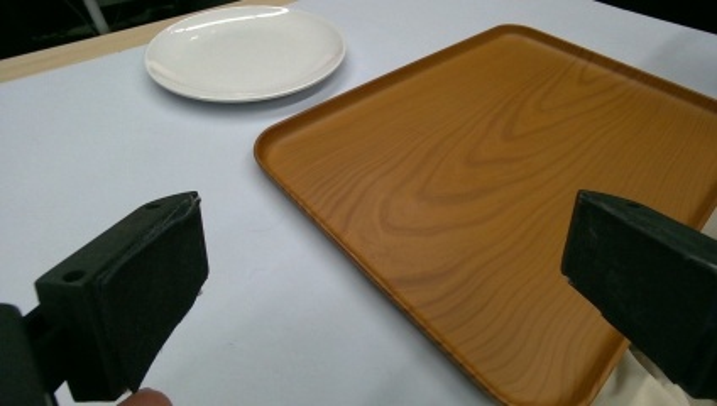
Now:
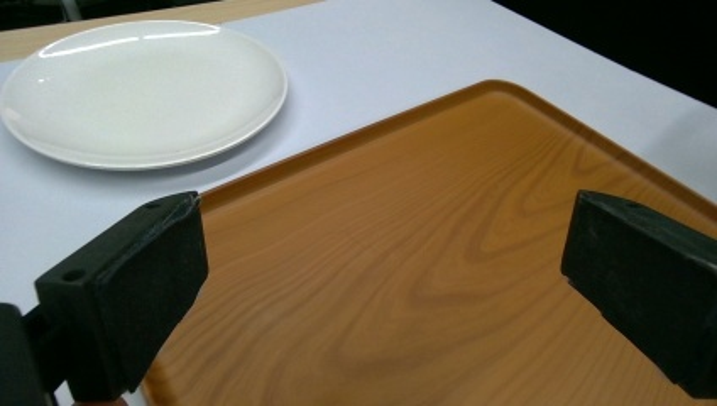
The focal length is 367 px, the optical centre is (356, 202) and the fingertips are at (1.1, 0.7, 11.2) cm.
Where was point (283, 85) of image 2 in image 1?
[342, 45]
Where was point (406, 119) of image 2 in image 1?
[439, 56]
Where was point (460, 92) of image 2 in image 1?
[479, 35]
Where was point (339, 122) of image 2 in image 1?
[386, 64]
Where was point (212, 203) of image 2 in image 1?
[298, 124]
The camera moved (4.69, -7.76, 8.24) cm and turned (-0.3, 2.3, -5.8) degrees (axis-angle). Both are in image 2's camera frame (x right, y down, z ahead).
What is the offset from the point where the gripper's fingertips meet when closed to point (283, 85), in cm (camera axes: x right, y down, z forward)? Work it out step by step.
Same point in image 1: (342, 45)
Lens distortion: small
Without the rotation = (342, 45) rotated by (0.3, -2.3, 5.8) degrees = (343, 41)
Disparity in x = 343 - 283 = 60 px
Pixels from centre = 343 - 356 = -13 px
Depth = (focal length * move right - pixels from centre * move ahead) / disparity = (367 * 4.69 - (-13) * 8.24) / 60 = (1721.23 - (-107.12)) / 60 = 1828.35 / 60 = 30.5 cm
Right of the camera = (x - centre x) * depth / focal length = (283 - 356) * 30.5 / 367 = -6.1 cm
Down from the camera = (y - centre y) * depth / focal length = (85 - 202) * 30.5 / 367 = -9.7 cm
Offset = (right, down, depth) - fingertips = (-6.1, -9.7, 30.5) - (1.1, 0.7, 11.2) = (-7.2, -10.4, 19.3) cm
Would closing now pinch that exact spot? no
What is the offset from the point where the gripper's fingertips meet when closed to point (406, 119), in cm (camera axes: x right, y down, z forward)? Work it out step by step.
Same point in image 1: (439, 56)
Lens distortion: small
Without the rotation = (439, 56) rotated by (0.3, -2.3, 5.8) degrees = (438, 63)
Disparity in y = 63 - 119 = -56 px
Pixels from centre = 63 - 202 = -139 px
Depth = (focal length * move down - pixels from centre * move ahead) / disparity = (367 * (-7.76) - (-139) * 8.24) / (-56) = (-2847.92 - (-1145.36)) / (-56) = -1702.56 / (-56) = 30.4 cm
Right of the camera = (x - centre x) * depth / focal length = (406 - 356) * 30.4 / 367 = 4.1 cm
Down from the camera = (y - centre y) * depth / focal length = (119 - 202) * 30.4 / 367 = -6.9 cm
Offset = (right, down, depth) - fingertips = (4.1, -6.9, 30.4) - (1.1, 0.7, 11.2) = (3.0, -7.6, 19.2) cm
Would closing now pinch that exact spot? no
